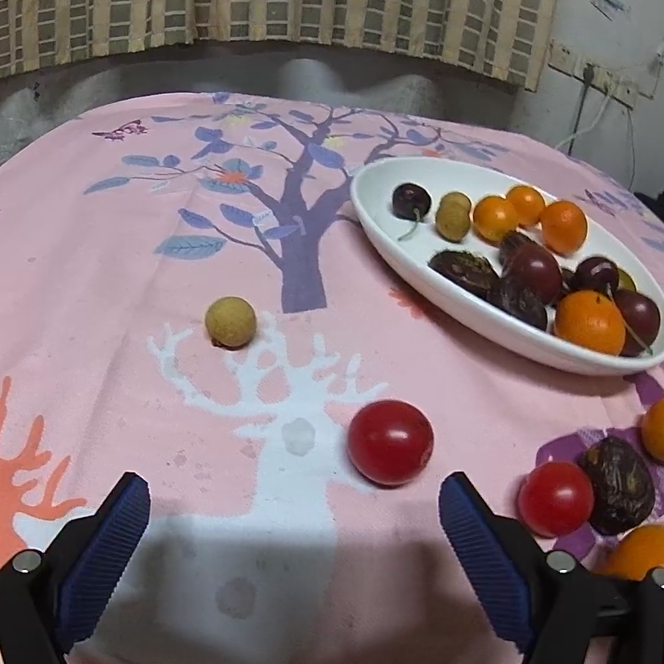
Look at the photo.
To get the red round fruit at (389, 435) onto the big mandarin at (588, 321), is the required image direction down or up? Up.
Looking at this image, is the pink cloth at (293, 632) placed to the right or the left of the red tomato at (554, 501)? Left.
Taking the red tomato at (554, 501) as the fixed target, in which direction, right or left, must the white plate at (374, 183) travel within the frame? Right.
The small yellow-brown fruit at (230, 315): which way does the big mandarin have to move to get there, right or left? Left.
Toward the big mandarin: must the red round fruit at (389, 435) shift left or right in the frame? Right.
